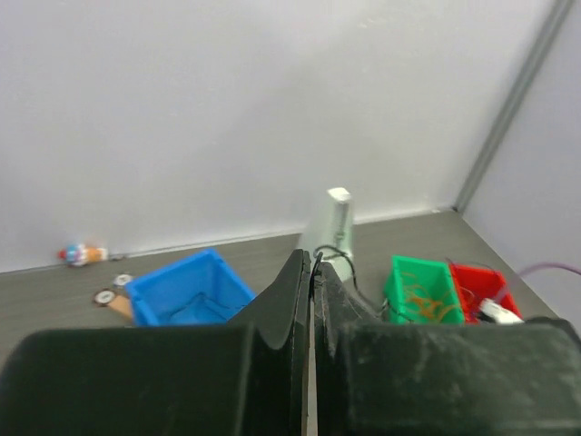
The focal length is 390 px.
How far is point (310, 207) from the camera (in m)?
0.921
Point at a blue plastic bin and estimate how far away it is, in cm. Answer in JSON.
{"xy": [193, 292], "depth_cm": 69.1}
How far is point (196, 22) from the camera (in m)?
0.585
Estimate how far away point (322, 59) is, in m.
0.703
